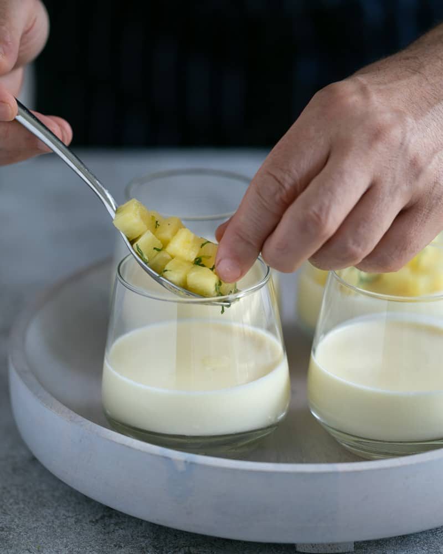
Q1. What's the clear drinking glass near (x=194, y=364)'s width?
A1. 94 mm

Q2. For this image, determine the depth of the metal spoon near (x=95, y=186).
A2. 578 mm

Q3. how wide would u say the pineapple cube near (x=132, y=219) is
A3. 16 mm

